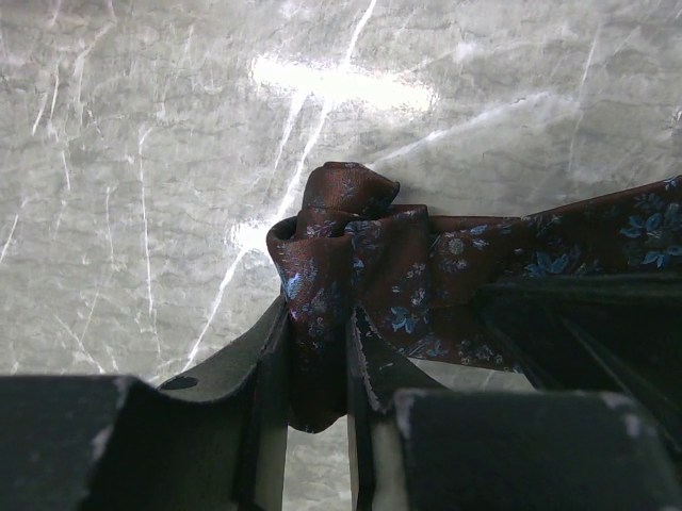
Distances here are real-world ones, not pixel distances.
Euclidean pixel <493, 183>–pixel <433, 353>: 7.9 centimeters
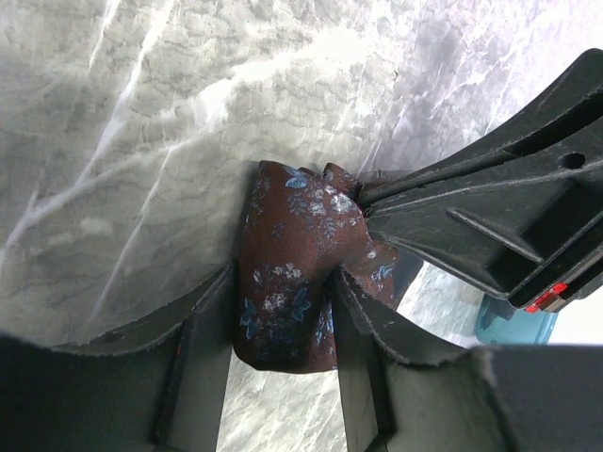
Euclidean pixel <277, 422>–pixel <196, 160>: 16.4 centimeters
